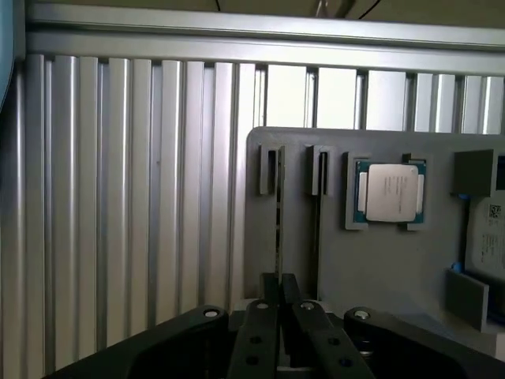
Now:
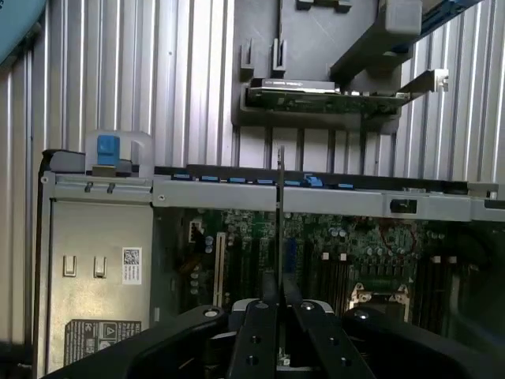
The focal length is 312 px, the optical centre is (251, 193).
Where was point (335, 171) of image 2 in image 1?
out of view
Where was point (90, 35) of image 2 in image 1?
[31, 279]
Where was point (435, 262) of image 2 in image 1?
out of view
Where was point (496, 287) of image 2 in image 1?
out of view
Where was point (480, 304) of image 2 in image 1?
out of view
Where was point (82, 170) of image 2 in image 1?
out of view
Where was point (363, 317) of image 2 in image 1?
on the gripper
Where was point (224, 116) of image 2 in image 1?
out of view
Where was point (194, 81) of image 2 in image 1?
hidden
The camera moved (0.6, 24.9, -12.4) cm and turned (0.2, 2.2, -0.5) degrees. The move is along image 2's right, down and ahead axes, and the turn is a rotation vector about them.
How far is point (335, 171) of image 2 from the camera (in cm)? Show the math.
Match in image 1: out of view, so can't triangulate
Estimated depth ≈ 38.8 cm
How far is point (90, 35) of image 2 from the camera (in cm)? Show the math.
Match in image 1: (31, 279)
Lens distortion: small
Without the rotation = (31, 279) rotated by (-0.2, -2.2, 0.5) degrees = (12, 281)
Disparity in y = 281 - 35 = 246 px
Pixels from centre = 281 - 193 = 88 px
Depth = (focal length · move down - pixels from centre · move ahead) / disparity = (312 · 24.9 - 88 · (-12.4)) / 246 = (7768.8 - (-1091.2)) / 246 = 8860 / 246 = 36.0 cm
